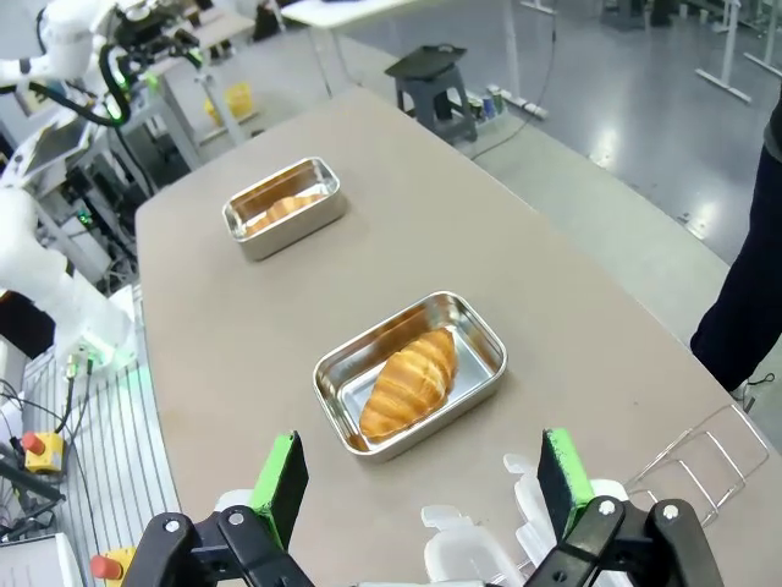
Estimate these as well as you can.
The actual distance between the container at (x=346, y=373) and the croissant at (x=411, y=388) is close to 3.6 in.
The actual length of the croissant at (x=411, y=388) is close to 4.4 in.
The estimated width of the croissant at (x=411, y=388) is 2.6 in.
